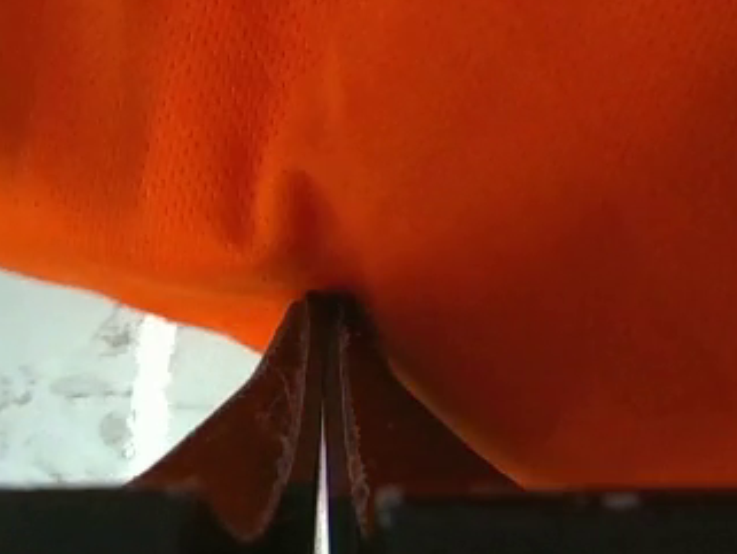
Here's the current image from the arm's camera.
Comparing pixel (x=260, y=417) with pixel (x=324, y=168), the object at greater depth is pixel (x=324, y=168).
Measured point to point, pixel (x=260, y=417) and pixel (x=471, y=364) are 0.044 meters apart.
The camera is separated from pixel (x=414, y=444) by 0.089 meters.
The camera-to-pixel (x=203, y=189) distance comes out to 0.127 meters.
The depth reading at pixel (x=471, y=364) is 0.132 meters.
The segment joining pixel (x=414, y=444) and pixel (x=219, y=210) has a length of 0.053 meters.
